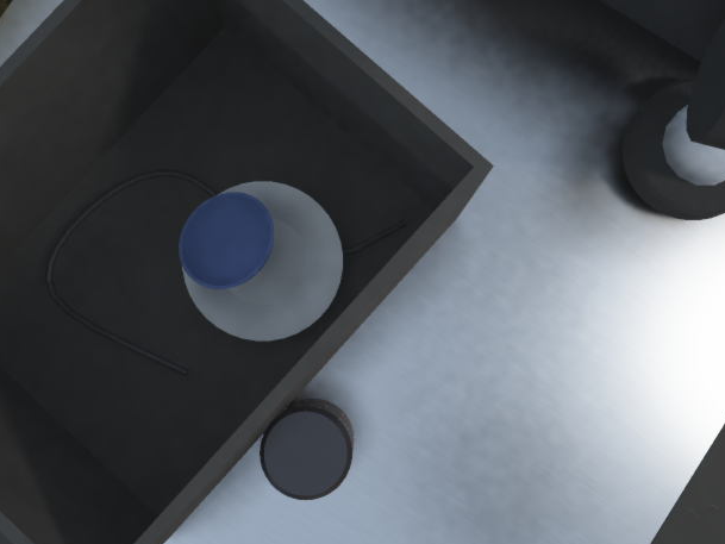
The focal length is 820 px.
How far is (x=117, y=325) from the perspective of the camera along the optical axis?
2.504 feet

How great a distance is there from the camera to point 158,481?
74.9 cm

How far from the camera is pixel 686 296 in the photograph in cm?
76.8

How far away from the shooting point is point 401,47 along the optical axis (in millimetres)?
791

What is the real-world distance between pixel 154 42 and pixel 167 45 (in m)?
0.025

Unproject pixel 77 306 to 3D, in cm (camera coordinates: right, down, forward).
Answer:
(-26.7, 3.2, 76.5)

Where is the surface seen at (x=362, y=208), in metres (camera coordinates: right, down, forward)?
(0.000, -0.060, 0.773)

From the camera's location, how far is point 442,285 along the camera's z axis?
76.9 cm

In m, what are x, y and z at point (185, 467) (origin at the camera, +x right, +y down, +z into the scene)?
(-0.163, 0.180, 0.751)

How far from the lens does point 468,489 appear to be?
0.751 meters

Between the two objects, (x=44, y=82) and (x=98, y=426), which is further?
(x=98, y=426)

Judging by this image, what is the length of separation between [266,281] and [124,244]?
141 mm

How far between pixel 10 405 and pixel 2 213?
0.541 feet

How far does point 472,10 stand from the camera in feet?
2.607

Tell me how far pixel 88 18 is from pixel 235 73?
0.209 metres

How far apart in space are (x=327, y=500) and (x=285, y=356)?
5.42 inches

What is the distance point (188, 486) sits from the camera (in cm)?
53.6

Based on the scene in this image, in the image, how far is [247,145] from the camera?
30.68 inches

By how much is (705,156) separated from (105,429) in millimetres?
579
